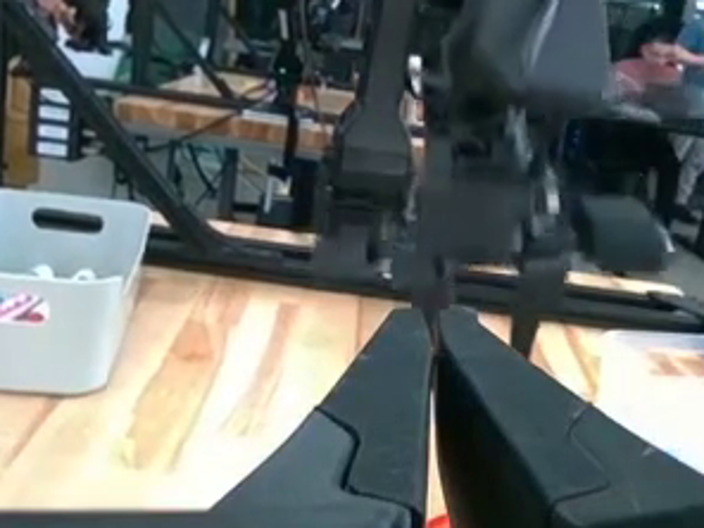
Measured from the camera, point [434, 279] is 0.414 meters away.
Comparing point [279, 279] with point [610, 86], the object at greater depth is point [279, 279].
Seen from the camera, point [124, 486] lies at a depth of 0.422 meters.
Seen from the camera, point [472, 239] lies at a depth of 0.358 meters.
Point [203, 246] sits 0.762 meters from the camera.
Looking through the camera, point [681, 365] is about 0.698 meters away.
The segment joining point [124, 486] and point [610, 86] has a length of 0.318 meters.
